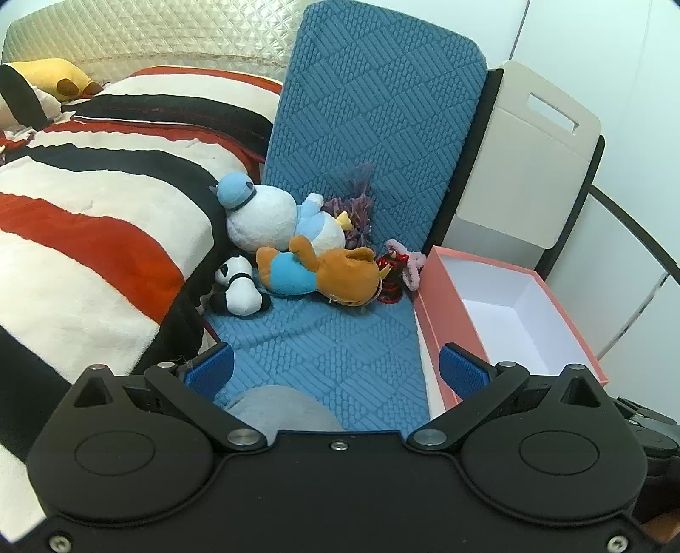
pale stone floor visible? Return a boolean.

False

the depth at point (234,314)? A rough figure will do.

49 cm

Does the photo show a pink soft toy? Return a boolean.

True

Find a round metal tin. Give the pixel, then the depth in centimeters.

Round metal tin not visible

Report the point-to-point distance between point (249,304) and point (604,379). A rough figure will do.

66 cm

